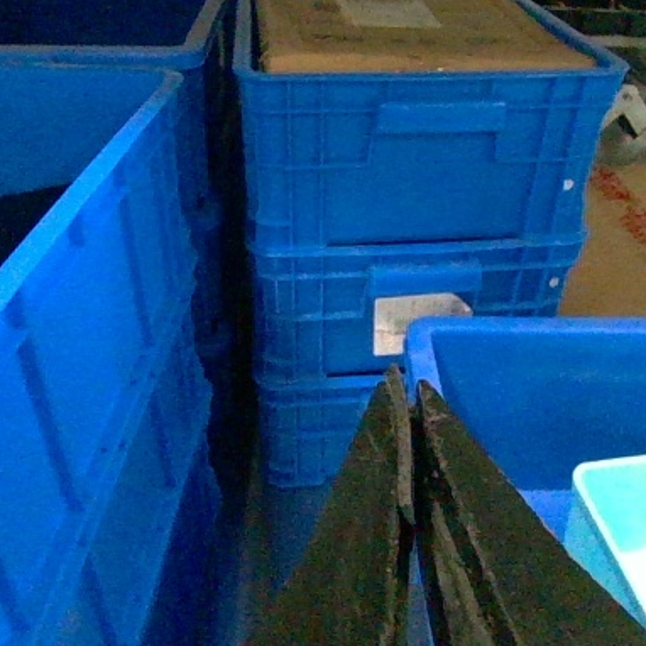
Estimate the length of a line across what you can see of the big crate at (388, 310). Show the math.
Physical size: about 29.6 cm
Opposite edges: (255, 316), (559, 303)
Apparent size = sqrt((559 - 255)^2 + (316 - 303)^2) = 304 px
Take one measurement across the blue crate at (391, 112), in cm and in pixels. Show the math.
Physical size: about 30.2 cm
Opposite edges: (242, 112), (604, 114)
Apparent size = sqrt((604 - 242)^2 + (114 - 112)^2) = 362 px
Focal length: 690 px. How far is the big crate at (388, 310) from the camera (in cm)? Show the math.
Distance = focal length * physical size / apparent size = 690 * 29.6 / 304 = 67.2 cm
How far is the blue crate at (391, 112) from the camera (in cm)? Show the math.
Distance = focal length * physical size / apparent size = 690 * 30.2 / 362 = 57.6 cm
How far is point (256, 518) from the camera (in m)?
0.758
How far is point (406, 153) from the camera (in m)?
0.570
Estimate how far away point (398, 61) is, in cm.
55.0
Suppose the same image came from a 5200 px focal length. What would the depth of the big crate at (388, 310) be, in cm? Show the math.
Distance = focal length * physical size / apparent size = 5200 * 29.6 / 304 = 506.3 cm
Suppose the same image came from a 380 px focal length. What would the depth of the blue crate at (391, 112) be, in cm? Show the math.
Distance = focal length * physical size / apparent size = 380 * 30.2 / 362 = 31.7 cm
